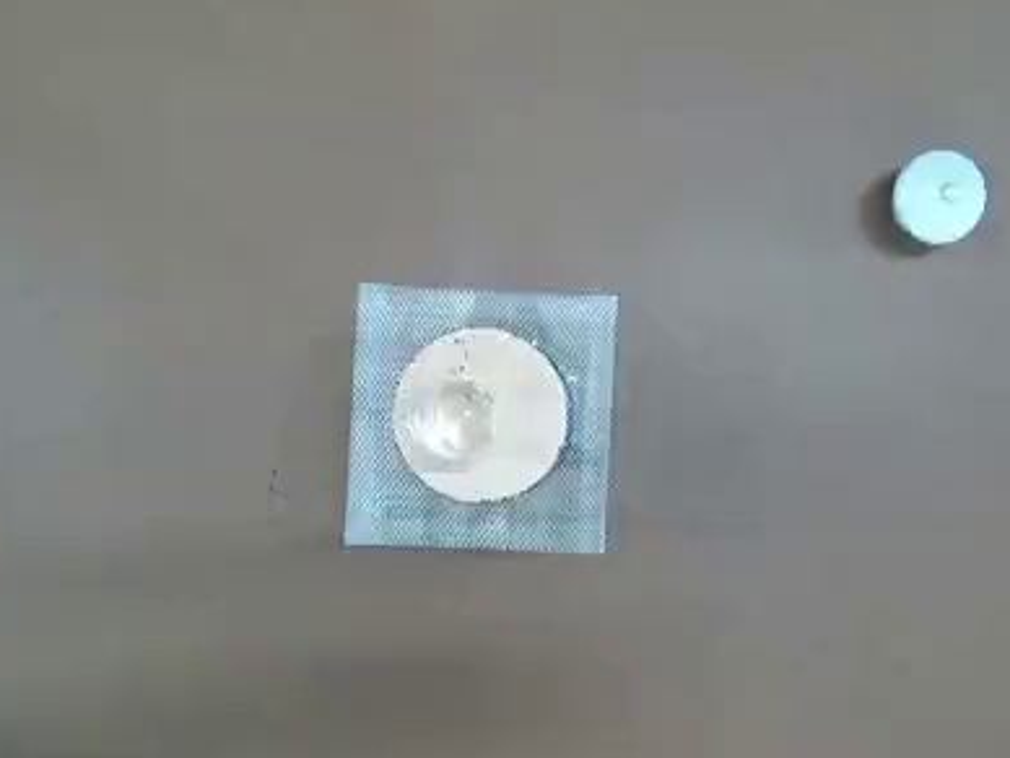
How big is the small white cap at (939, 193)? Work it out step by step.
Real span ≈ 5.2 cm
Opposite edges: (939, 151), (939, 245)
Span in pixels = 245 − 151 = 94 px
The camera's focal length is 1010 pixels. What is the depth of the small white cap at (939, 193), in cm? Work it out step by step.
Distance = focal length × real span / span in pixels = 1010 × 5.2 / 94 = 55.9 cm
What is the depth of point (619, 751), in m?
0.615
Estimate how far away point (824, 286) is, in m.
0.593
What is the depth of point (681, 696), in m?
0.612
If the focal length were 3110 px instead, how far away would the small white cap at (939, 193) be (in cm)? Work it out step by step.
Distance = focal length × real span / span in pixels = 3110 × 5.2 / 94 = 172.0 cm
